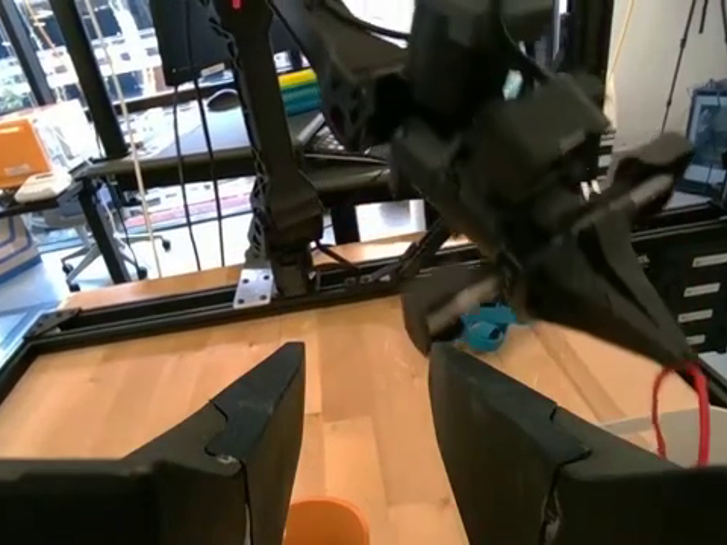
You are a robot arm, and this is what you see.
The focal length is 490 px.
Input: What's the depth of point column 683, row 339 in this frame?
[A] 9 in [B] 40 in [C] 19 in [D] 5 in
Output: A
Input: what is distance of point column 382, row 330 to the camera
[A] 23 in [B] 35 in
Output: A
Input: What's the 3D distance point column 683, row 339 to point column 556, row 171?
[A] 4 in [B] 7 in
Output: A
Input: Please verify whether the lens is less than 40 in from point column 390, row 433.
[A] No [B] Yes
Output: B
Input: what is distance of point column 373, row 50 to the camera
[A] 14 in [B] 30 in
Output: A
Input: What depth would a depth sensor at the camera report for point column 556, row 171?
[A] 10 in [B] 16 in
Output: A
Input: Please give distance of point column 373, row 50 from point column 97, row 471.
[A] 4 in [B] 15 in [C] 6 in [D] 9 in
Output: B
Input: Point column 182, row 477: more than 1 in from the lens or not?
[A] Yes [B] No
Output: A
